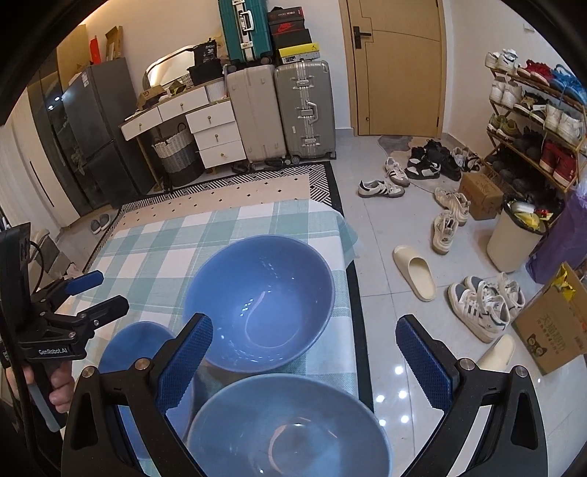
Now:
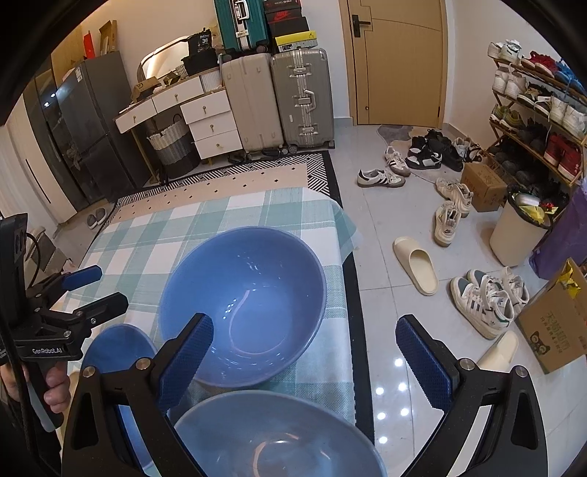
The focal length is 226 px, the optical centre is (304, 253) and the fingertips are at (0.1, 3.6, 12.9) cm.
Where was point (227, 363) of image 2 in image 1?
[244, 356]
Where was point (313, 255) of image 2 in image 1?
[322, 260]
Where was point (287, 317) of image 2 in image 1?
[298, 315]
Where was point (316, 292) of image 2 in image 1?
[325, 292]
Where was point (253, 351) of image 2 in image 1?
[268, 345]
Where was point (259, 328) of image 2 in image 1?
[273, 325]
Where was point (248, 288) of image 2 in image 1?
[264, 289]
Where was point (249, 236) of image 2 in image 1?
[265, 243]
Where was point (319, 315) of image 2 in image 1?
[328, 312]
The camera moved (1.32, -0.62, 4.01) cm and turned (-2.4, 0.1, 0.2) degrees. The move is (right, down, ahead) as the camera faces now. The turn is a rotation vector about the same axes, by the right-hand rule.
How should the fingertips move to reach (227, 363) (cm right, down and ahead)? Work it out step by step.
In image 1: (244, 356)
Lens distortion: too large to triangulate
Estimated depth ≈ 22.7 cm
Right of the camera ≈ -8.9 cm
Down from the camera ≈ 12.7 cm
From the fingertips = (right, down, depth) - fingertips = (-8.9, 12.7, 22.7) - (0.1, 3.6, 12.9) = (-9.0, 9.1, 9.8) cm
Would closing now pinch that exact spot? no
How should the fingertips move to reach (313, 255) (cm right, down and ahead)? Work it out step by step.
In image 1: (322, 260)
Lens distortion: small
Corrected for the turn = (322, 260) rotated by (2.4, -0.1, -0.2) degrees = (322, 250)
Disparity in x = 322 - 313 = 9 px, too small to triangulate
Estimated depth ≈ 25.4 cm
Right of the camera = (x - centre x) × depth / focal length = (313 - 304) × 25.4 / 226 = 1.0 cm
Down from the camera = (y - centre y) × depth / focal length = (255 - 253) × 25.4 / 226 = 0.2 cm
From the fingertips = (right, down, depth) - fingertips = (1.0, 0.2, 25.4) - (0.1, 3.6, 12.9) = (0.9, -3.4, 12.5) cm
Would closing now pinch that exact spot? no
